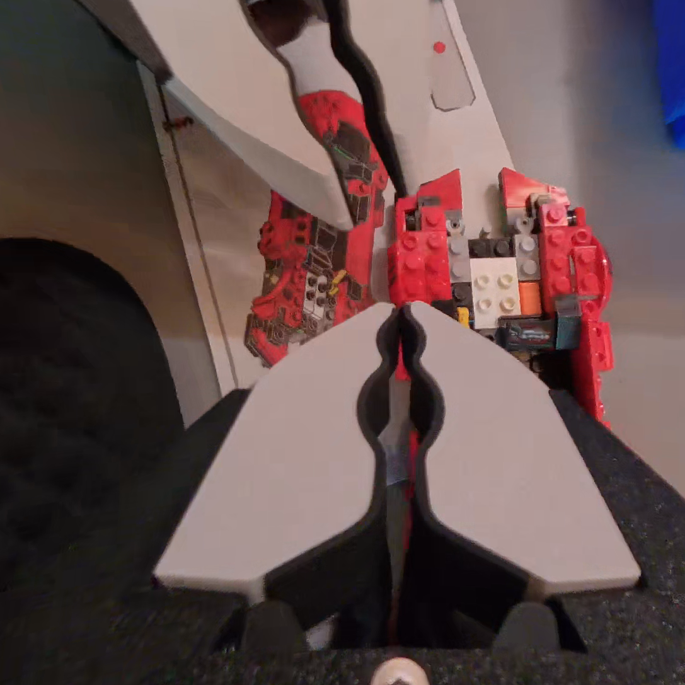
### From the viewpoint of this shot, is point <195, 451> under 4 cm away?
no

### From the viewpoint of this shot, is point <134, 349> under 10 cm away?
no

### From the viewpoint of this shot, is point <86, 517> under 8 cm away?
no

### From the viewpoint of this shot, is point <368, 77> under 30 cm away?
yes

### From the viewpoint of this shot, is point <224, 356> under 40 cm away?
yes

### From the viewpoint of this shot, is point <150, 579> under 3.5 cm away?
no

